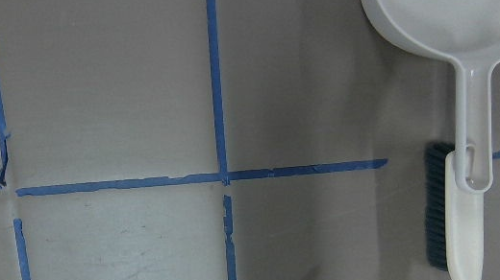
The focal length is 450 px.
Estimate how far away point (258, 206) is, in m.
0.51
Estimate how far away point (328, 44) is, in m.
0.48
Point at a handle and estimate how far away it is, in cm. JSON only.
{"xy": [472, 116], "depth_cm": 42.2}
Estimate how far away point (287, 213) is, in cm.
51.2
